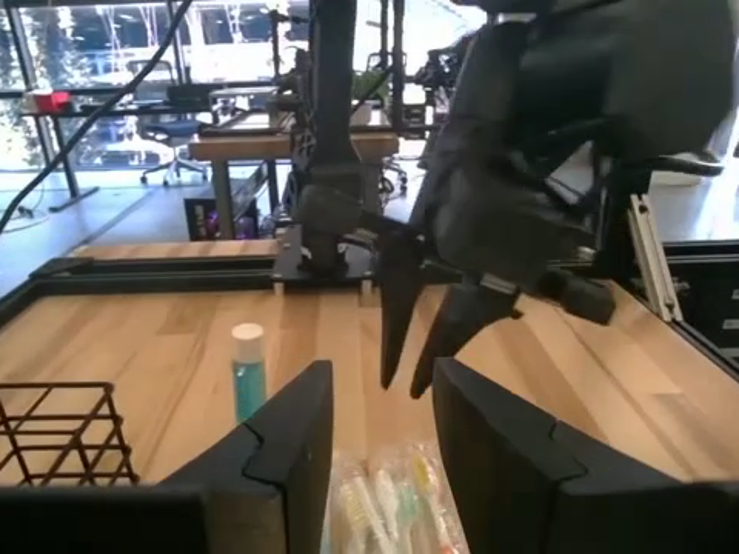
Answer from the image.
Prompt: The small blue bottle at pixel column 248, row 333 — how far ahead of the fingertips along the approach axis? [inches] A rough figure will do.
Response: around 9 in

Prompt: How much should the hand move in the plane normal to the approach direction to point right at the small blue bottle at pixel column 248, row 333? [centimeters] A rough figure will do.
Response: left by 8 cm and down by 10 cm

